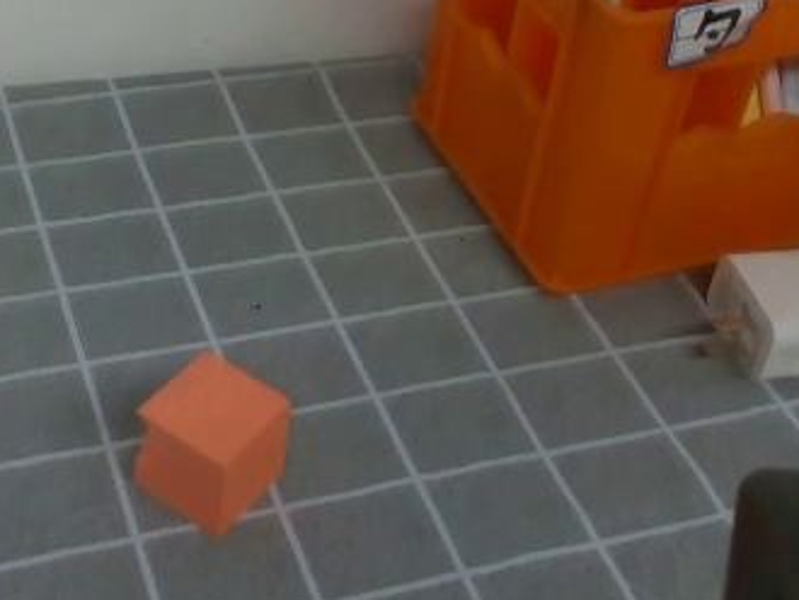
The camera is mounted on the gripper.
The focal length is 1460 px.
<question>Is the orange cube's width bigger than 7.5 centimeters? Return a boolean.</question>
<answer>False</answer>
